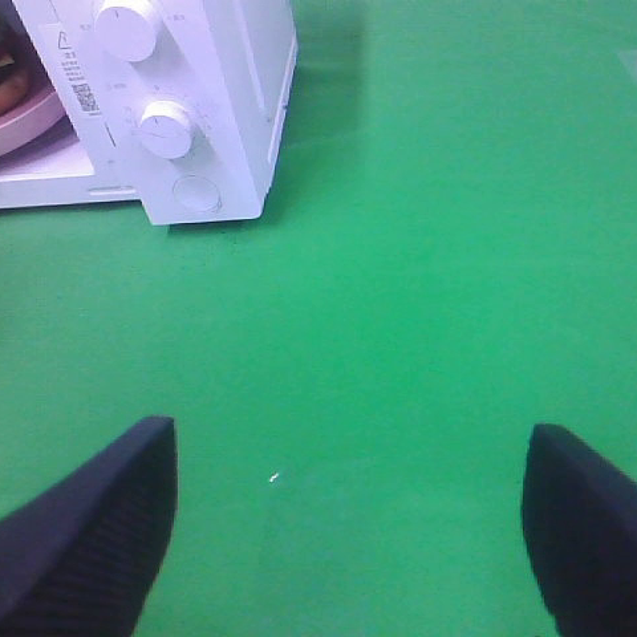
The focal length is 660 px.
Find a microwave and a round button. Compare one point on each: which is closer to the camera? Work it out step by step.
Microwave: pixel (155, 102), depth: about 45.0 cm
Round button: pixel (129, 25), depth: about 39.9 cm
Comparison: 39.9 < 45.0
Closer: round button
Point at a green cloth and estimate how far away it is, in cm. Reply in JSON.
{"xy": [511, 235], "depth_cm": 51.0}
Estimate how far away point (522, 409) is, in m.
0.407
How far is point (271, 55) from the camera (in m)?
0.575
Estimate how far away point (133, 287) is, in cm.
51.6
